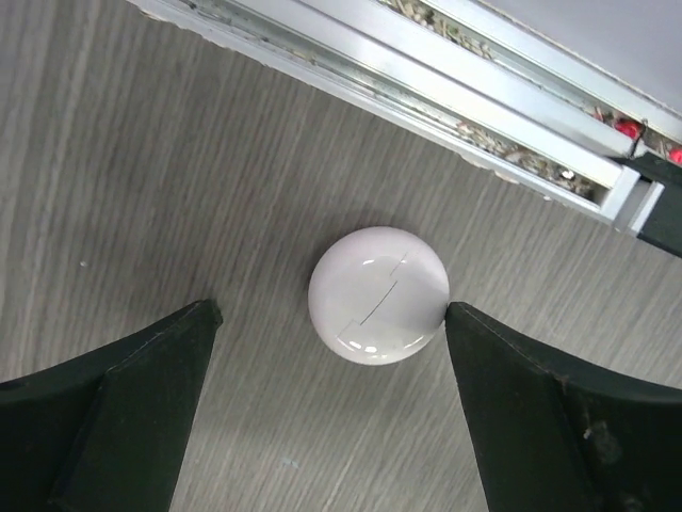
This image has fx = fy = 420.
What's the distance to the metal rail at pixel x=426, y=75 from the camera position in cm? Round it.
15
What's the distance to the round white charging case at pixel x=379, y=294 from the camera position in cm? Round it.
14
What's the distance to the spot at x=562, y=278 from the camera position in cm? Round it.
17
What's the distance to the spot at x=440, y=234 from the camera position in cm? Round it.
16
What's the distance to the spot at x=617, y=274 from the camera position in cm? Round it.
17
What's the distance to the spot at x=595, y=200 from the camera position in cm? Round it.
19
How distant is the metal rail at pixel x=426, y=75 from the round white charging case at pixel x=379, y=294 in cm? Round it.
8
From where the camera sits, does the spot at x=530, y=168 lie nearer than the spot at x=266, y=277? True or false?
False
